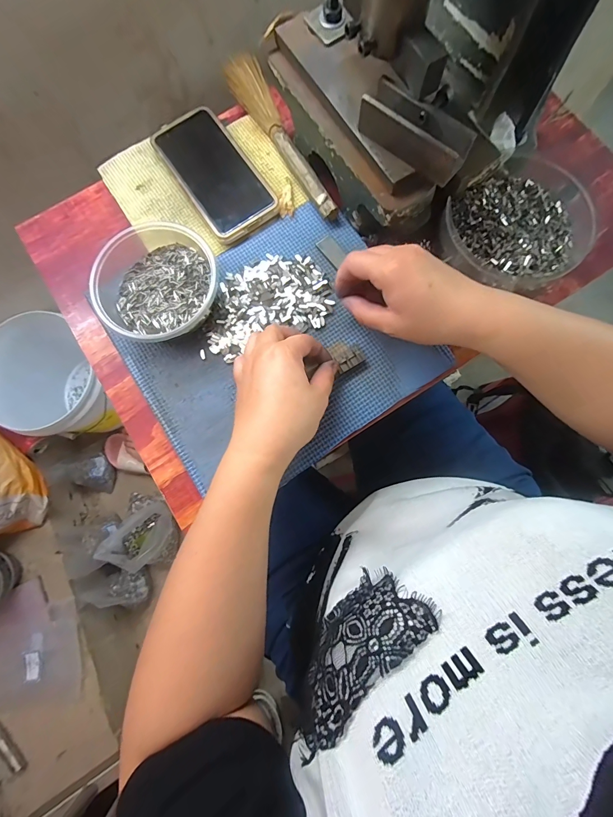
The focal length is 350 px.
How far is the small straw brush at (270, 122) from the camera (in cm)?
37.9
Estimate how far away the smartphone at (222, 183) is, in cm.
37.7
